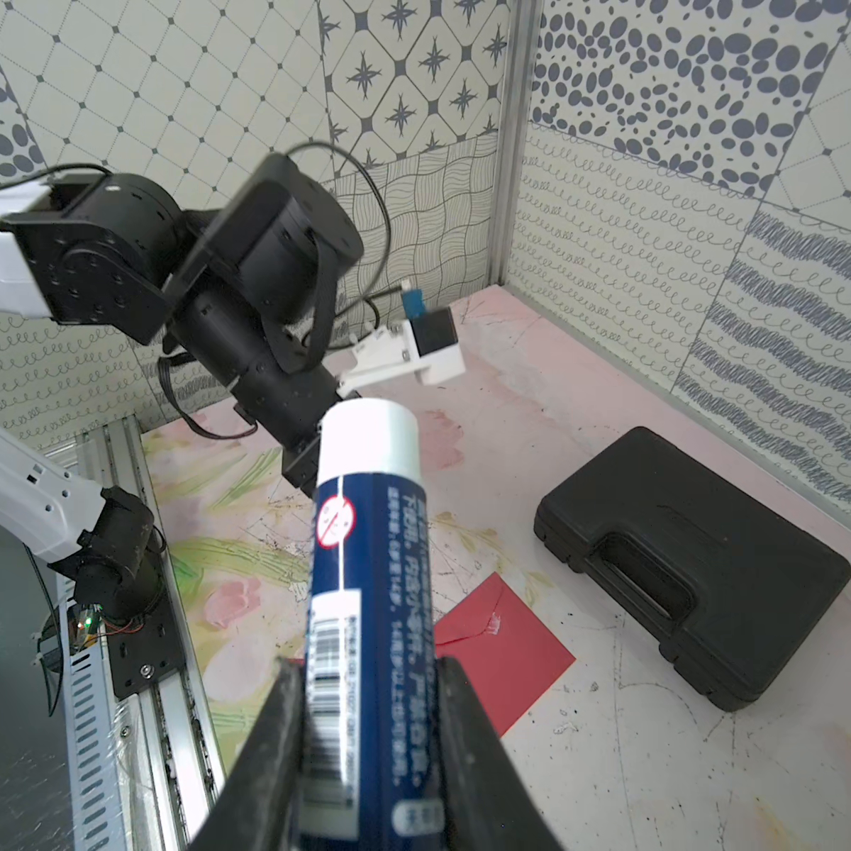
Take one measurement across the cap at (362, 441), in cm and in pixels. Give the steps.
True size: about 2.2 cm
Endpoints: (321, 442), (418, 440)
Size in pixels = sqrt((418 - 321)^2 + (442 - 440)^2) = 97 px
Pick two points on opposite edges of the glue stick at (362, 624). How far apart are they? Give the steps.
True size: about 2.2 cm
Endpoints: (308, 624), (432, 624)
Size in pixels = 432 - 308 = 124 px
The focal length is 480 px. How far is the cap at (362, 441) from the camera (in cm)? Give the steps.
Depth = focal length * true size / size in pixels = 480 * 2.2 / 97 = 10.9 cm
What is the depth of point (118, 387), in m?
0.725
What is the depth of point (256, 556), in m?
0.582
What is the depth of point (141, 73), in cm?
53.2
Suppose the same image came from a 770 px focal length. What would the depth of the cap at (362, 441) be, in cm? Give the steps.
Depth = focal length * true size / size in pixels = 770 * 2.2 / 97 = 17.5 cm
